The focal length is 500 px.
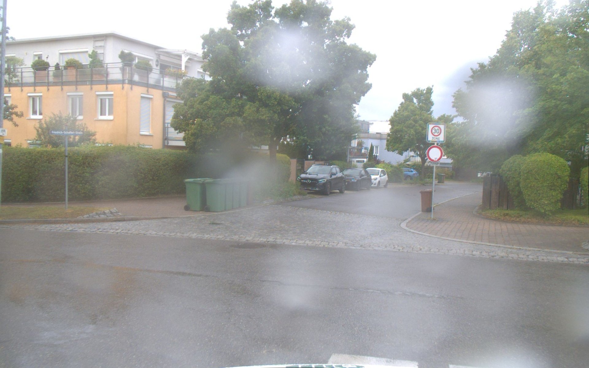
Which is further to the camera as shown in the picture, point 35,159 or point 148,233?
point 35,159

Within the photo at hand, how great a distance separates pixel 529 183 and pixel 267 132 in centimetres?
990

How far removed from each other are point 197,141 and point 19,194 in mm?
8592

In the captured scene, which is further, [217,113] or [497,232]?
[217,113]

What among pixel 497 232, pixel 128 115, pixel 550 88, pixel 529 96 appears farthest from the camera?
pixel 128 115

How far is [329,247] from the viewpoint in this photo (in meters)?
10.5

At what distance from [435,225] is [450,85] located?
508 cm

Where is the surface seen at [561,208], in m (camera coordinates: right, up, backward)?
(10.13, -1.00, -19.11)

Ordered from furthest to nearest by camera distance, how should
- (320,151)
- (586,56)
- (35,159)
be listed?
(320,151)
(35,159)
(586,56)

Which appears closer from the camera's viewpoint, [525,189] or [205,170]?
[525,189]

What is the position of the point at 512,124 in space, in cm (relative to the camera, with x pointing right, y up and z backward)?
(1100, 277, -2552)

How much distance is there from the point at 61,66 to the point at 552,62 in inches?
1105

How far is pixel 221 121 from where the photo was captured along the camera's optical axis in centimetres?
2010

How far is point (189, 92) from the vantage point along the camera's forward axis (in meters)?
21.3

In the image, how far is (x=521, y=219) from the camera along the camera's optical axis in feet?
59.2

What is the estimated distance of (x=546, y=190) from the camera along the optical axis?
17168 mm

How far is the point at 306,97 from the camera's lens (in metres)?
20.9

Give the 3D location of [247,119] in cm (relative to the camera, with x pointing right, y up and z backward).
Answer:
(-202, 229, -1922)

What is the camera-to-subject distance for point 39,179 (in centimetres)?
2086

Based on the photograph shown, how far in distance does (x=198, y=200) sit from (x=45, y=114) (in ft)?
57.7

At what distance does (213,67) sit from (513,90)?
1546cm

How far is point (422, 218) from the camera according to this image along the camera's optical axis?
708 inches

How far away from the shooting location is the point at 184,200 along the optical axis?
68.7 ft
